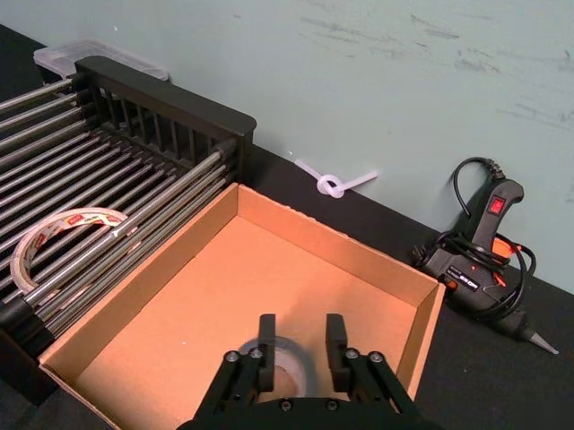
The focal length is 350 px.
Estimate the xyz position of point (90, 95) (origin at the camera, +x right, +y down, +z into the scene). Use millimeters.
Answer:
(-217, -136, 381)

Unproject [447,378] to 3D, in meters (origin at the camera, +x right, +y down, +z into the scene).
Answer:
(0.118, 0.118, 0.261)

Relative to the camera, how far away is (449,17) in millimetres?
257

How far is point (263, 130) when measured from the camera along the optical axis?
1.398 ft

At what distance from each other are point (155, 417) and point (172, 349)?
0.044 metres

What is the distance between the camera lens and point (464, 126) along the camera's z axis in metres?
0.296

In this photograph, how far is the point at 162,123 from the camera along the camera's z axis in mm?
381

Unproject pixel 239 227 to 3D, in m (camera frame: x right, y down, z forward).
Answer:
(-0.048, 0.007, 0.342)

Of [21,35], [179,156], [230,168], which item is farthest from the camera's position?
[21,35]

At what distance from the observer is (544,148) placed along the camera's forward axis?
0.273m

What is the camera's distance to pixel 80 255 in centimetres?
21.0

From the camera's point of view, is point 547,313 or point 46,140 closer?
point 547,313

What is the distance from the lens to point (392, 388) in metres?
0.142

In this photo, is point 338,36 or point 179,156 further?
point 179,156

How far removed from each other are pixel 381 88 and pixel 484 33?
8.8 centimetres

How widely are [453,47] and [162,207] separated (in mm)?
253

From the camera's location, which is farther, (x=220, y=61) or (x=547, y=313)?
(x=220, y=61)

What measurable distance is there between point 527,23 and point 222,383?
288mm

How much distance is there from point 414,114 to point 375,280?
0.152 meters

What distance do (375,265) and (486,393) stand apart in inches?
4.80

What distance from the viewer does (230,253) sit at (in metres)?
0.319

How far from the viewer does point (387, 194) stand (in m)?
0.379

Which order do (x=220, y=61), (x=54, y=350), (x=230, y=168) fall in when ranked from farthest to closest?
(x=220, y=61) → (x=230, y=168) → (x=54, y=350)
